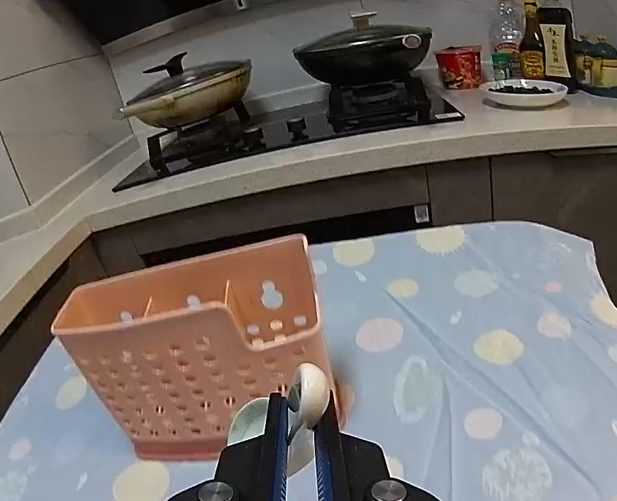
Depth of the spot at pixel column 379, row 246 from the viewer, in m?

0.546 meters

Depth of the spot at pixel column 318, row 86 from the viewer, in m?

1.248 meters

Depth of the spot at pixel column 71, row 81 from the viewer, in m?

1.034 meters

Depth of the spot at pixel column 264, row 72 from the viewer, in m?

1.246 meters

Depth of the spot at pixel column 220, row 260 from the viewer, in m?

0.312 meters

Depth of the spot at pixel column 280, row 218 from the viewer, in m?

0.826 meters

